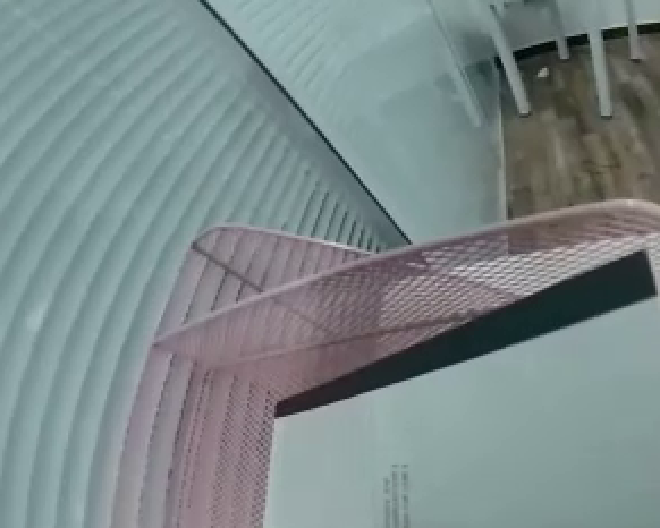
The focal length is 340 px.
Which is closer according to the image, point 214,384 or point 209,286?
point 214,384

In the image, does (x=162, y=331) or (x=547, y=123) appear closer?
(x=162, y=331)

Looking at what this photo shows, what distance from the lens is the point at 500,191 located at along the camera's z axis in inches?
62.29

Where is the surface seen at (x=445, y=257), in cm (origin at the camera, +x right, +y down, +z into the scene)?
(4.2, -0.4, 12.6)

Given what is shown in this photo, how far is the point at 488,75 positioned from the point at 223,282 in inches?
90.00

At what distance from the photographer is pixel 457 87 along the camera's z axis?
132.2 cm

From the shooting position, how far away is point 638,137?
1.285m

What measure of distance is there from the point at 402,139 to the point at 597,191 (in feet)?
3.544

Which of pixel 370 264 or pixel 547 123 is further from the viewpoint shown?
pixel 547 123

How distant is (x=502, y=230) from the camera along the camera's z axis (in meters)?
0.108

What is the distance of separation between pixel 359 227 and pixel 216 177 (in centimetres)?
25.1

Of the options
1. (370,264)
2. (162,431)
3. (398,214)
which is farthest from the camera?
(398,214)

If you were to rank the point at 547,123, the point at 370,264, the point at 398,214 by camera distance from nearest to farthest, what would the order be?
the point at 370,264
the point at 398,214
the point at 547,123

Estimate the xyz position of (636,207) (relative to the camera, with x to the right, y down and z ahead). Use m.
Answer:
(0.089, -0.025, 0.080)

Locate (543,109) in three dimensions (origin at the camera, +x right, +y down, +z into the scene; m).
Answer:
(1.157, -1.013, 1.816)

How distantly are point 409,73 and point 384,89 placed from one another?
0.713 ft

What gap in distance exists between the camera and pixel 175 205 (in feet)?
1.132

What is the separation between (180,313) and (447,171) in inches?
36.62

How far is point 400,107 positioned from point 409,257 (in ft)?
2.602

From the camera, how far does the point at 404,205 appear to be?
29.49 inches

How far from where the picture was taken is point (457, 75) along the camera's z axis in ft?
4.466

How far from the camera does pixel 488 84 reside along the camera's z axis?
6.254 ft

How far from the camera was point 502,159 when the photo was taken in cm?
171.2
